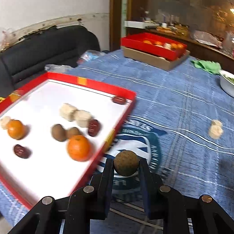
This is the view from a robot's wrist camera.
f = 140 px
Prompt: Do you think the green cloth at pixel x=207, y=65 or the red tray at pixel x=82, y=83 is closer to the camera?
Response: I'd say the red tray.

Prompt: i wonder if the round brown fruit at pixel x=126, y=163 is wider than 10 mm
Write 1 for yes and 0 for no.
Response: 1

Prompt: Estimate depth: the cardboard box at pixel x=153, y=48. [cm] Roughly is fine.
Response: Roughly 43 cm from the viewpoint.

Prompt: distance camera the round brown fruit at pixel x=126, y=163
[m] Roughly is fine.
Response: Its depth is about 0.11 m.

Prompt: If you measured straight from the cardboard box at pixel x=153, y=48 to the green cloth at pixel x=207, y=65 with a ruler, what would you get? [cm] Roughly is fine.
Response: roughly 27 cm

